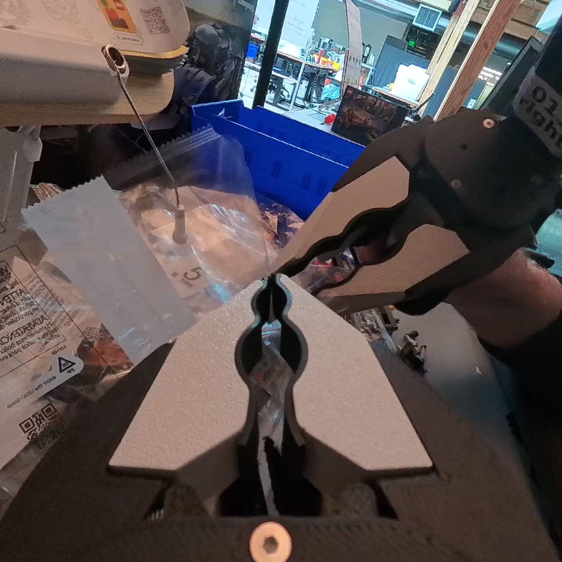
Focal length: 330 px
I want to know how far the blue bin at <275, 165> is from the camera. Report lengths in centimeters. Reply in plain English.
50.5cm.
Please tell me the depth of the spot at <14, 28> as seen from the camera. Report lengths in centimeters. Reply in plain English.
Approximately 13.1cm.
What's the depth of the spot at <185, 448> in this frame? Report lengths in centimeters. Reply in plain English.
6.3cm, roughly.
